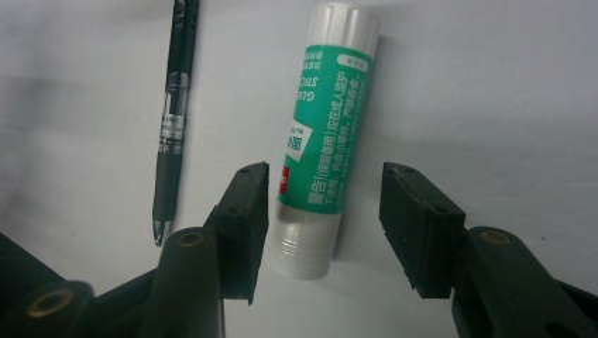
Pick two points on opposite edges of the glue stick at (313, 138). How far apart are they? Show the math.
True size ≈ 2.4 cm
Endpoints: (290, 134), (355, 147)
Size in pixels = √((355 - 290)² + (147 - 134)²) = 66 px
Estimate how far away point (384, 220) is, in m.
0.094
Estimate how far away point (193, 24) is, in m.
0.162
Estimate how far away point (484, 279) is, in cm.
5.7
